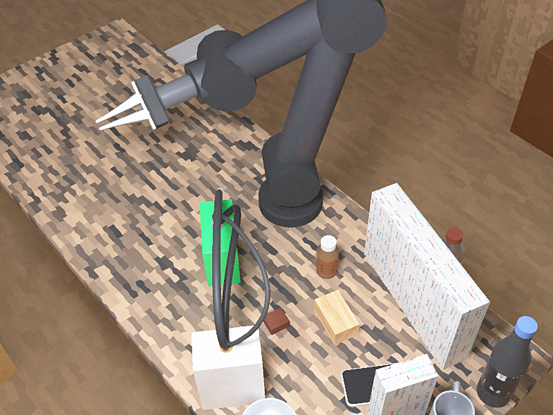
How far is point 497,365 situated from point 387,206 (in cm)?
33.1

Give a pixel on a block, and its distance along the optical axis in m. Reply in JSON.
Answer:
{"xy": [276, 321], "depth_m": 1.292}

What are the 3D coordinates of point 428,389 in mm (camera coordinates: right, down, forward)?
(242, 288, 1082)

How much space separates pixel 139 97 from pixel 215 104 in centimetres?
14.2

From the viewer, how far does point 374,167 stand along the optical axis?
2626 mm

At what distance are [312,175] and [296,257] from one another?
0.178 metres

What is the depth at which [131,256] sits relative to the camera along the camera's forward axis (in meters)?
1.424

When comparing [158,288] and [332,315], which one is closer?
[332,315]

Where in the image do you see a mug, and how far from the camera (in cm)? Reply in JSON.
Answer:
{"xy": [453, 402], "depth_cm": 113.7}

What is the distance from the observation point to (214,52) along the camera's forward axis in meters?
1.281

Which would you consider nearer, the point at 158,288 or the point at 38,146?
the point at 158,288

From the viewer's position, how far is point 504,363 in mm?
1089

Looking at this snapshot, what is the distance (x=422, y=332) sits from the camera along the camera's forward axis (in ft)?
4.156

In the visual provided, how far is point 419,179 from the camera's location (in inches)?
101.53

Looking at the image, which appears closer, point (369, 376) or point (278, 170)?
point (369, 376)

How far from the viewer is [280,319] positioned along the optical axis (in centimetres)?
129.4

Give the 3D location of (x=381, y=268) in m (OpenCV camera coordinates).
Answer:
(0.208, 0.119, 1.348)

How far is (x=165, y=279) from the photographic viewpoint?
4.539 ft

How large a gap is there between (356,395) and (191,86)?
0.641 meters

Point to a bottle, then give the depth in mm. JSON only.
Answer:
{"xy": [327, 258], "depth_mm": 1324}
